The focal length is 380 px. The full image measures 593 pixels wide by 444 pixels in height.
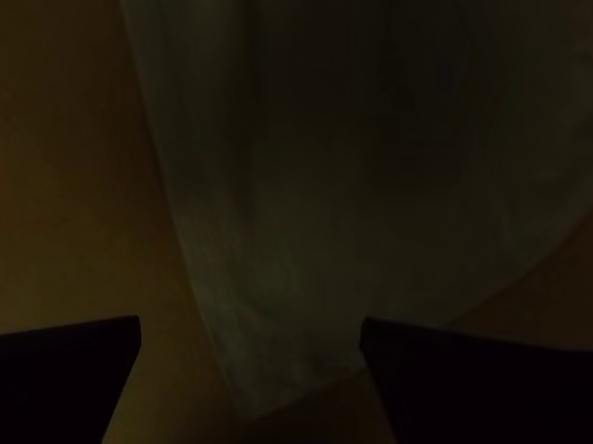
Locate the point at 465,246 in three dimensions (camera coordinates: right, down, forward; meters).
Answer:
(0.099, 0.014, 0.207)

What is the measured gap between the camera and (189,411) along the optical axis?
16.6 cm

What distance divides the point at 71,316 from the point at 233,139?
0.11 meters

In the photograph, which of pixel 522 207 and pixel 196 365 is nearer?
pixel 196 365

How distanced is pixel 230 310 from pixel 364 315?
68 mm

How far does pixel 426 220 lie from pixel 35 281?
0.664ft

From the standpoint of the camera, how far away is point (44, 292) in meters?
0.15

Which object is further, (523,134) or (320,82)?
(523,134)

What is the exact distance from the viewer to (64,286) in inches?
5.97

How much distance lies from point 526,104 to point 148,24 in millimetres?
245

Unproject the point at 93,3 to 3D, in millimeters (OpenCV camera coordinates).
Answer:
(-102, -116, 153)

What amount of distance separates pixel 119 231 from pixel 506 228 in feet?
0.73

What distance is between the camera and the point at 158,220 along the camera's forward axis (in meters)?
0.16

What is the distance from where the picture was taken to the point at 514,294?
21.9 cm

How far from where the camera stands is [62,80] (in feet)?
0.49

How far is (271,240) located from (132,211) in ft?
0.22

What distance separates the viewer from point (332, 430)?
186 mm

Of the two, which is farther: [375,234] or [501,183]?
[501,183]

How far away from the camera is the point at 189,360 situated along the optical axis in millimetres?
167

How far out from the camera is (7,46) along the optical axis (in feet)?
0.46

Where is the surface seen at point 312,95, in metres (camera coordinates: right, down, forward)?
(0.009, -0.063, 0.182)
